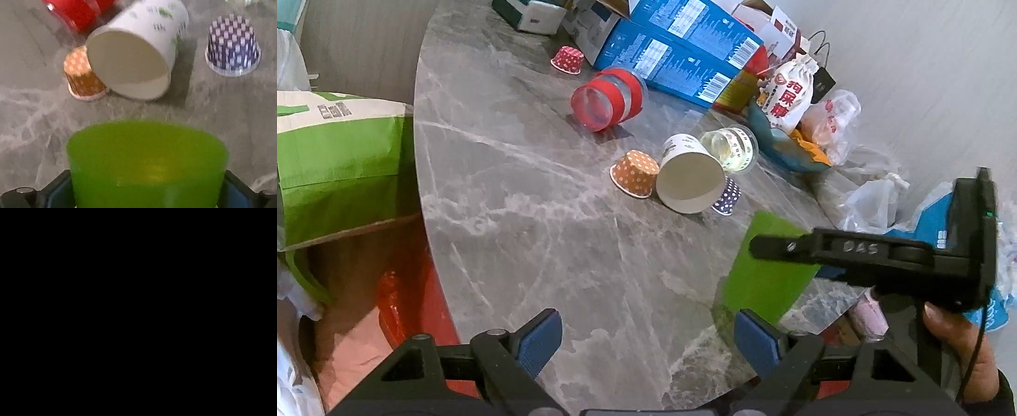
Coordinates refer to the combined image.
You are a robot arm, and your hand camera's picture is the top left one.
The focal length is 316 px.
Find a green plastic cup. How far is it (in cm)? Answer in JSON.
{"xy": [149, 192], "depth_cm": 10.1}
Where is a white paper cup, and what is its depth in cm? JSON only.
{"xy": [138, 49], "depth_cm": 22.3}
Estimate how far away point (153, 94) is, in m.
0.25
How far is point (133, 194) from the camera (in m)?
0.10
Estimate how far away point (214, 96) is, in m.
0.25
